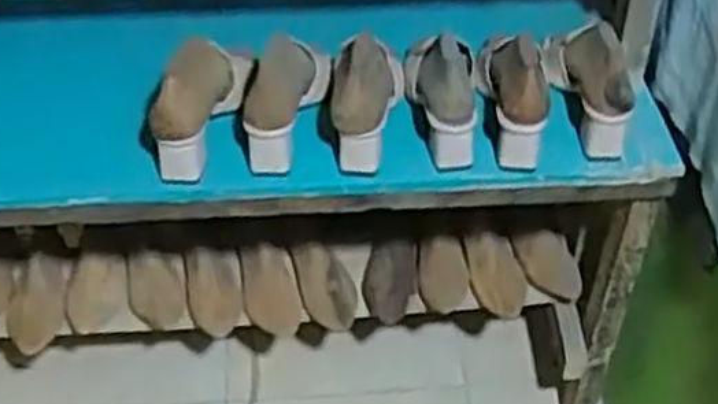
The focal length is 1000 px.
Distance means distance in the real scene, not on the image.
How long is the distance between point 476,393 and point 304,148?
715mm

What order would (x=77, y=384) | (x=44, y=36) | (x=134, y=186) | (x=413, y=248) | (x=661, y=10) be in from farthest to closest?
(x=77, y=384), (x=413, y=248), (x=44, y=36), (x=661, y=10), (x=134, y=186)

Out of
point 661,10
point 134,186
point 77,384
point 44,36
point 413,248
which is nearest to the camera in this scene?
point 134,186

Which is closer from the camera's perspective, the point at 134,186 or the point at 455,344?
the point at 134,186

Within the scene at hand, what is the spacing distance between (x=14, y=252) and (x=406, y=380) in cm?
68.9

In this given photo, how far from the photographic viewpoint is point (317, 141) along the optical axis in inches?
48.44

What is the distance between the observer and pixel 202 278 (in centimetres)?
154.1

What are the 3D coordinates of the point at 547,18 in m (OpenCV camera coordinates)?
(0.288, -0.281, 1.521)

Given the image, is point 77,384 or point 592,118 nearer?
point 592,118

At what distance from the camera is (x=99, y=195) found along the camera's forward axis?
46.21 inches

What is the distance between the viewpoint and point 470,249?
1.600m

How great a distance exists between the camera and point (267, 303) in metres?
1.522

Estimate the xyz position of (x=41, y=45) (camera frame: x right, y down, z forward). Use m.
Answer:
(-0.441, -0.217, 1.428)

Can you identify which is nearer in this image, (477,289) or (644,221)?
(644,221)

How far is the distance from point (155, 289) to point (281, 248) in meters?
0.201

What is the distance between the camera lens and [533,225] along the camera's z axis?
1.596m

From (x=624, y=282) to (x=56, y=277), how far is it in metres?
0.867

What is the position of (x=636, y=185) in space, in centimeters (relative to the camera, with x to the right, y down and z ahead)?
(34.3, -2.0, 122.2)

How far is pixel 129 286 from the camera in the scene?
1542mm

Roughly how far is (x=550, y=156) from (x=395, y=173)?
200mm

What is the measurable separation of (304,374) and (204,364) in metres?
0.177

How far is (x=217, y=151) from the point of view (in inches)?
46.82

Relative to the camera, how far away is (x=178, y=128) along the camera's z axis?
44.43 inches
